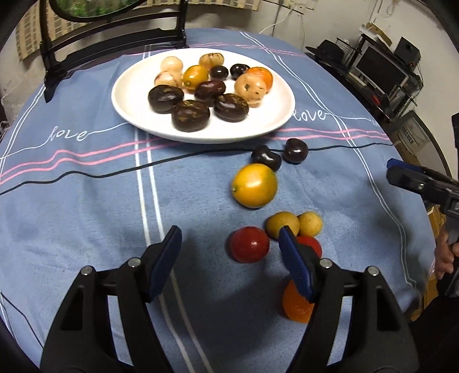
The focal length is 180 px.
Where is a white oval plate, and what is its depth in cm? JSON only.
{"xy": [131, 88], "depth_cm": 19.9}
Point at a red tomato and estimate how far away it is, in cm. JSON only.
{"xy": [249, 244], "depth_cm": 12.0}
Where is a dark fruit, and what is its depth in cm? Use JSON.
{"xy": [163, 97], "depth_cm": 17.8}
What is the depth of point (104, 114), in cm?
18.8
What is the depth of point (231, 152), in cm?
19.1
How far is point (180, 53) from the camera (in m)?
0.254
